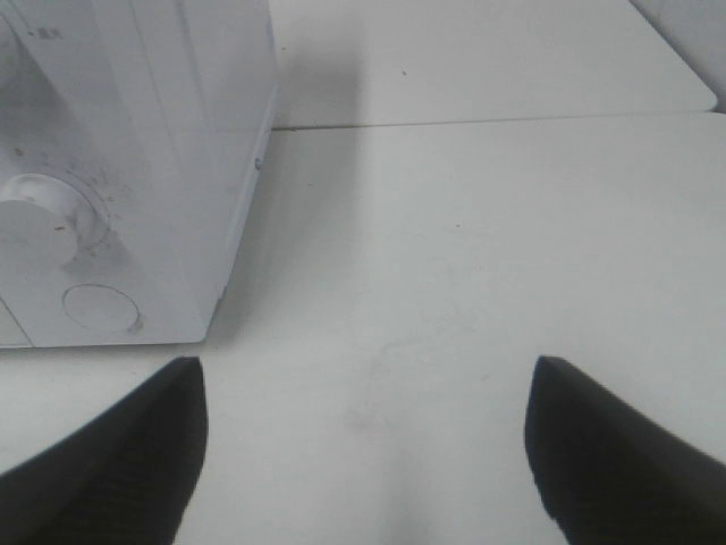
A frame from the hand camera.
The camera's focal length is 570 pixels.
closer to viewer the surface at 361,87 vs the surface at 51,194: surface at 51,194
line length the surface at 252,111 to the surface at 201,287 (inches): 6.4
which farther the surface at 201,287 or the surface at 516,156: surface at 516,156
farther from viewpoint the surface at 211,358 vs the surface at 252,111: surface at 252,111
